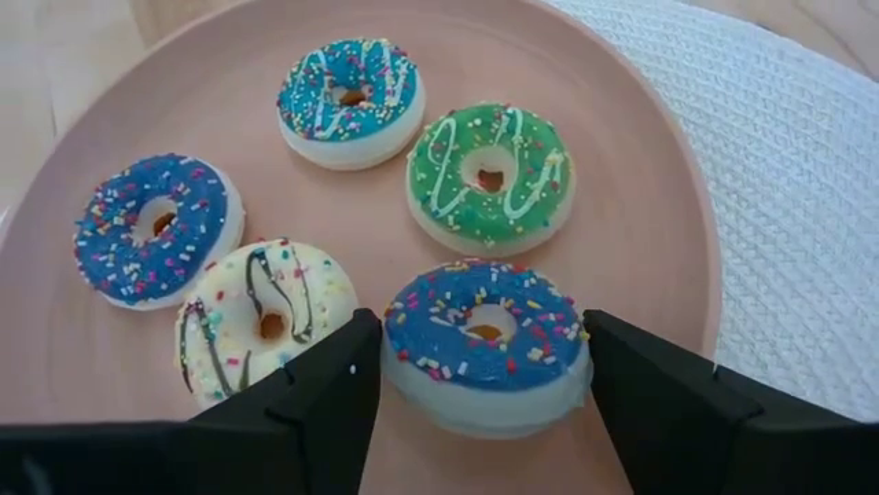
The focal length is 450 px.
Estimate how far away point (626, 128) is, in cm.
12.9
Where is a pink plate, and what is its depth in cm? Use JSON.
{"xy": [646, 180], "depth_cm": 12.3}
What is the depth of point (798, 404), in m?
0.06
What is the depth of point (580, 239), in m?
0.13
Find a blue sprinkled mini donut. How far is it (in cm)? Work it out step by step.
Position in the image: (484, 345)
Endpoints: (383, 342), (590, 358)
Size in the image = √((590 - 383)² + (358 - 342)²) = 208 px
True size ≈ 4.5 cm
Distance from the camera = focal length · true size / size in the image = 450 · 4.5 / 208 = 9.7 cm
